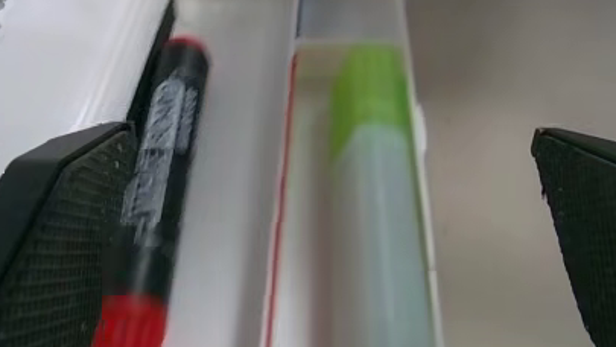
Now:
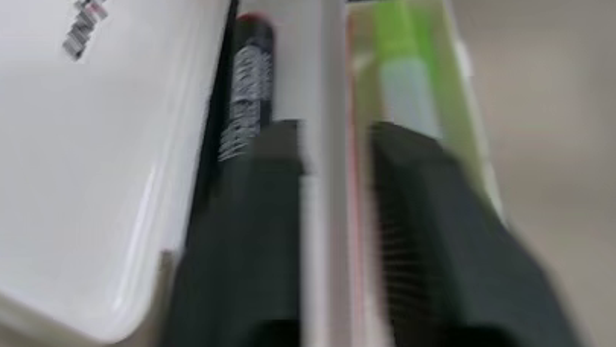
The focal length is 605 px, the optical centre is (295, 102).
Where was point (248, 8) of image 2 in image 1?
[183, 27]
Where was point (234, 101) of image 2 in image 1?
[144, 149]
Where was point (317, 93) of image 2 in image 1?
[249, 143]
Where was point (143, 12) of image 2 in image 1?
[50, 27]
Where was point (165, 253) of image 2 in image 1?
hidden
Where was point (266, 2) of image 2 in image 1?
[205, 22]
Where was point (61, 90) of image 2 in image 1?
out of view
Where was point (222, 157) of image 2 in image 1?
[124, 223]
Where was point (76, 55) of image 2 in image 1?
out of view
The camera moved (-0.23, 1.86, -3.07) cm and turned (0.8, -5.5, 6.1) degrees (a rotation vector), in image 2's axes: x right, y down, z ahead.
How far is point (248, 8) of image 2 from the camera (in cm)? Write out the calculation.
In image 1: (183, 27)
Lens distortion: small
With the camera's turn undone = (183, 27) rotated by (-0.8, 5.5, -6.1) degrees = (235, 46)
Disparity in y = 46 - 8 = 38 px
Pixels from centre = 46 - 102 = -56 px
Depth = (focal length * move down - pixels from centre * move ahead) / disparity = (605 * 1.86 - (-56) * (-3.07)) / 38 = (1125.3 - 171.92) / 38 = 953.38 / 38 = 25.1 cm
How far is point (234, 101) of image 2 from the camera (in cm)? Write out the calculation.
In image 1: (144, 149)
Lens distortion: small
With the camera's turn undone = (144, 149) rotated by (-0.8, 5.5, -6.1) degrees = (210, 169)
Disparity in y = 169 - 101 = 68 px
Pixels from centre = 169 - 102 = 67 px
Depth = (focal length * move down - pixels from centre * move ahead) / disparity = (605 * 1.86 - 67 * (-3.07)) / 68 = (1125.3 - (-205.69)) / 68 = 1330.99 / 68 = 19.6 cm
